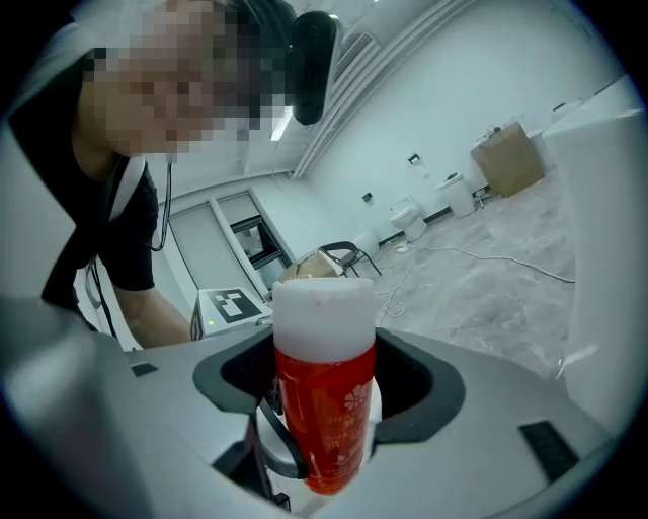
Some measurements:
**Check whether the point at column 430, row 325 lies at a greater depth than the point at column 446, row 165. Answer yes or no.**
no

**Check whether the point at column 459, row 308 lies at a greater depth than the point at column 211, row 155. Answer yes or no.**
no

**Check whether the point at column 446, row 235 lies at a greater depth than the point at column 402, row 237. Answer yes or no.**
no

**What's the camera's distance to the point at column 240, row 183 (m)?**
2.76 m

